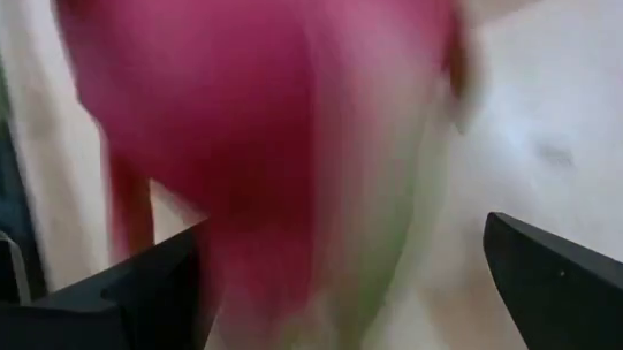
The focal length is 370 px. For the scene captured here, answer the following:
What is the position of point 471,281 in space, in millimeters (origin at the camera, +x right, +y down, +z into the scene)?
(53, 35, 123)

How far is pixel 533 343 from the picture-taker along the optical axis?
3.33 inches

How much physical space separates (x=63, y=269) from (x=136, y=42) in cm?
13.9

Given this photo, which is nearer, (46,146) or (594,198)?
(594,198)

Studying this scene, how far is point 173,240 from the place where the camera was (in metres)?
0.09

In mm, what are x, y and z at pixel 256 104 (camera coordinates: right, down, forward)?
(-9, -12, 62)

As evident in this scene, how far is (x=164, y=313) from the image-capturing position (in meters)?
0.07

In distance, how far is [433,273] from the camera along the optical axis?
126 mm

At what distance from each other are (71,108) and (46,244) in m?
0.06

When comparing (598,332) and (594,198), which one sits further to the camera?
(594,198)

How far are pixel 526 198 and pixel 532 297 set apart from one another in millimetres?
47

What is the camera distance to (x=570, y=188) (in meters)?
0.12

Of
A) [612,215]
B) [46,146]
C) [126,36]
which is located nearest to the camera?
[126,36]

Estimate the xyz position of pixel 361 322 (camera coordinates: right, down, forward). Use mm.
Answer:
(17, 51, 130)

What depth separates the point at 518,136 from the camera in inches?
4.85

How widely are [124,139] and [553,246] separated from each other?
0.09m

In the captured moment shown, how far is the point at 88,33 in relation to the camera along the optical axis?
6.4 centimetres

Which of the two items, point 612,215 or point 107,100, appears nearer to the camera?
point 107,100

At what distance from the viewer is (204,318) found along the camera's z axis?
0.09m

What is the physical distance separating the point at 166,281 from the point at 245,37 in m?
0.05

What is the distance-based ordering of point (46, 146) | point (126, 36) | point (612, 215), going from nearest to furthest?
point (126, 36) < point (612, 215) < point (46, 146)

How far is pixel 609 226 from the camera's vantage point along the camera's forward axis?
4.53 inches

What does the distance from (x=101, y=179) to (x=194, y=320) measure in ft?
0.34
